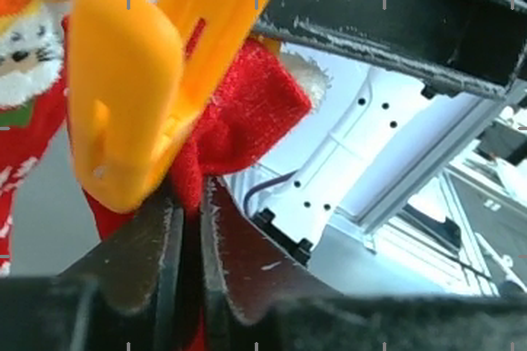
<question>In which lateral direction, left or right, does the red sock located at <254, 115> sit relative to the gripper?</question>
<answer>right</answer>
